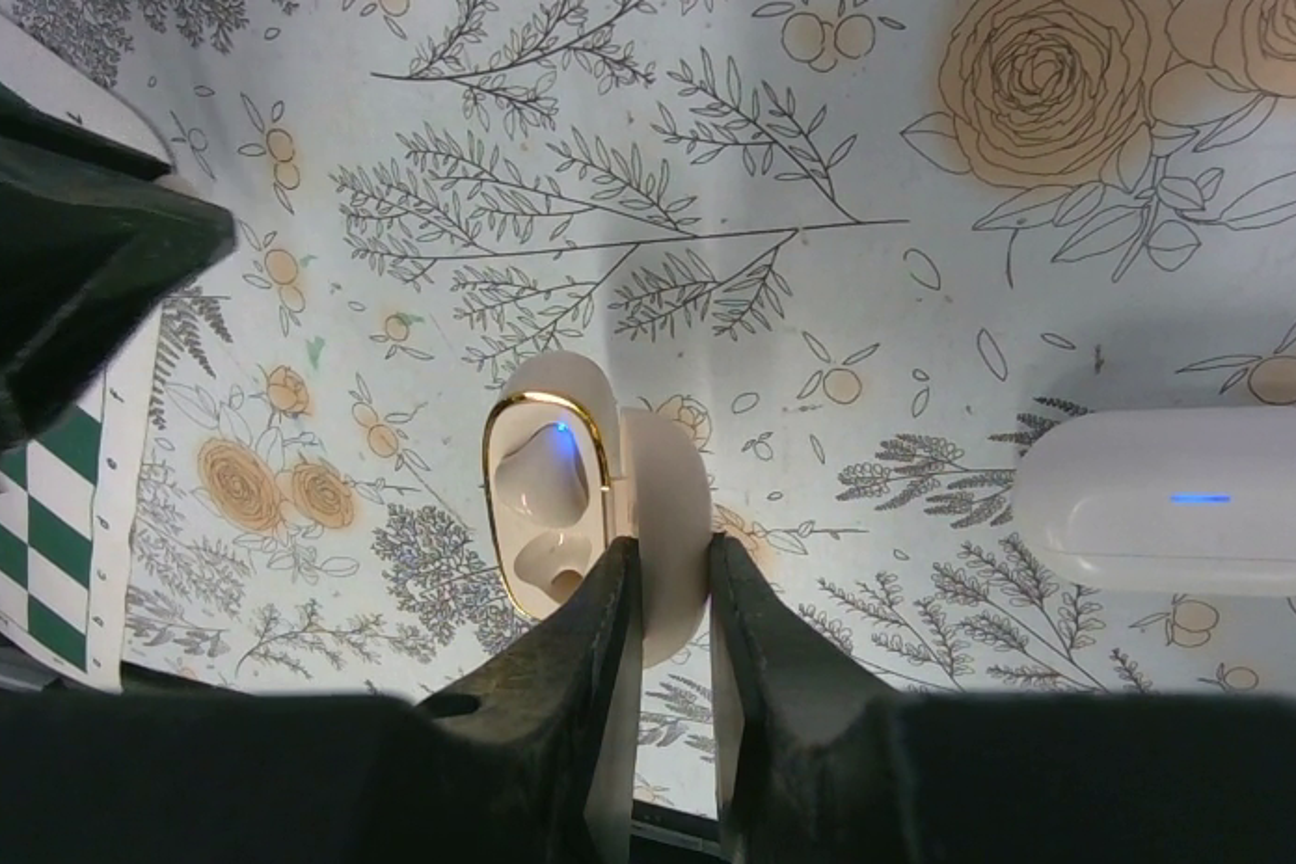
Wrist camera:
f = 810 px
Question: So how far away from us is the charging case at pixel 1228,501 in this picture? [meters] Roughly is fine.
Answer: 0.15 meters

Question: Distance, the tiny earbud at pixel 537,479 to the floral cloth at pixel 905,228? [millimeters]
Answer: 97 millimeters

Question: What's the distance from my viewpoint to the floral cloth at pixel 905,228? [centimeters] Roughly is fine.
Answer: 17 centimeters

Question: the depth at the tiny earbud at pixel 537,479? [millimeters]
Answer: 143 millimeters

